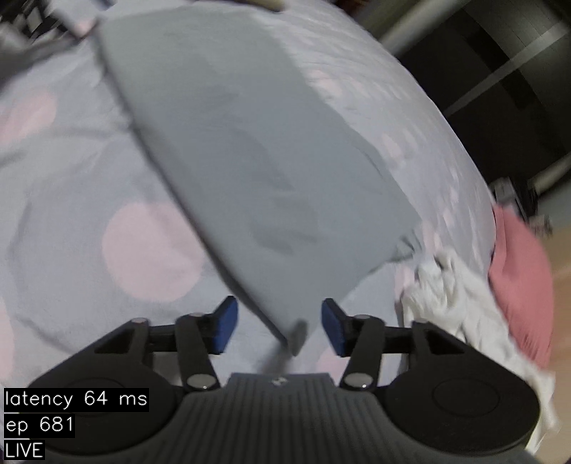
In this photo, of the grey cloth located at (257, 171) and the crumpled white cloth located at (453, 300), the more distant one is the crumpled white cloth.
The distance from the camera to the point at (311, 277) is 21.0 cm.
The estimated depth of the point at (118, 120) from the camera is 17.3 cm.
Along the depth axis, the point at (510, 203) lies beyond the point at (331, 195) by 90.8 cm.
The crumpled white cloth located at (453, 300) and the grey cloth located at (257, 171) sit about 25.7 cm from each other.
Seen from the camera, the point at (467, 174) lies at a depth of 83.8 cm.
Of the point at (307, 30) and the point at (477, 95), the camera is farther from the point at (477, 95).
